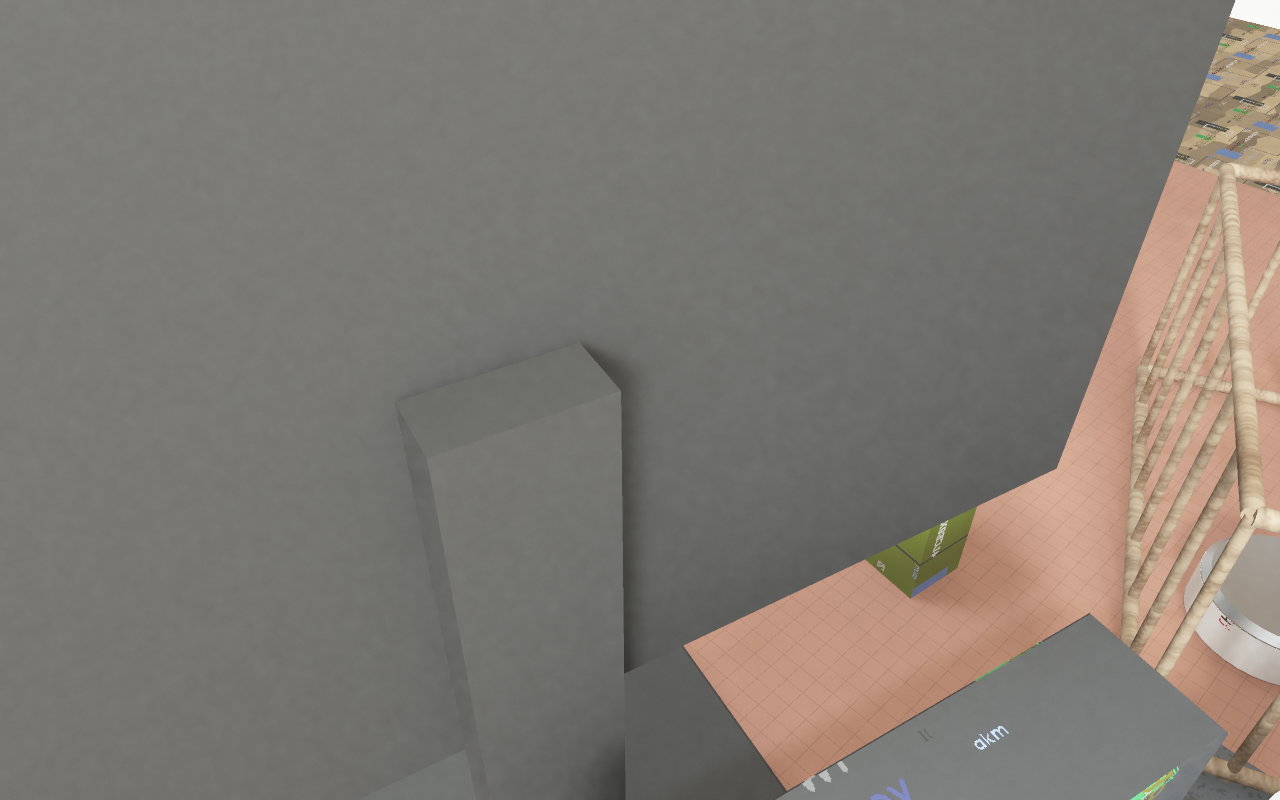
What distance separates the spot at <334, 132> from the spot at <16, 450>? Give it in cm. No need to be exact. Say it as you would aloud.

Ten centimetres.

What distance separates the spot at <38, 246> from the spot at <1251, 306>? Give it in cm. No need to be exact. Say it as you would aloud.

Seventy-one centimetres.

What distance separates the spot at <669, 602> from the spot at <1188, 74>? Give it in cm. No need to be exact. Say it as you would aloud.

Twenty-eight centimetres.

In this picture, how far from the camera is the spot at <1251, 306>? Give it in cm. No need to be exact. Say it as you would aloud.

Sixty-six centimetres.

